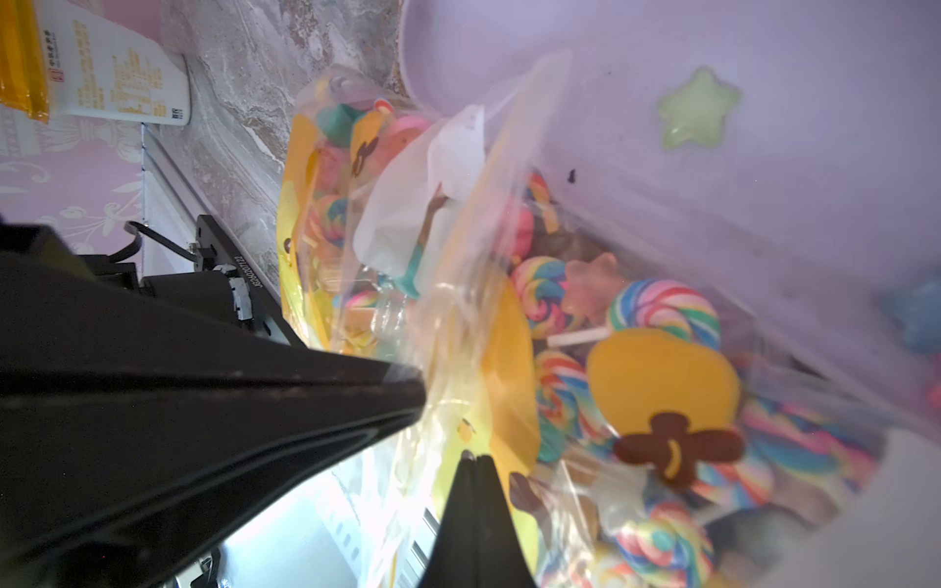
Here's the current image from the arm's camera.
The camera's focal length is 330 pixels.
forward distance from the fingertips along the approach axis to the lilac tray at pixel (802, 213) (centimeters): 3
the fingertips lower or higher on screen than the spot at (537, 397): lower
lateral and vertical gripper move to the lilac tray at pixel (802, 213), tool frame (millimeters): right: 92 / up: 64
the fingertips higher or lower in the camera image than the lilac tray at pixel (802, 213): lower
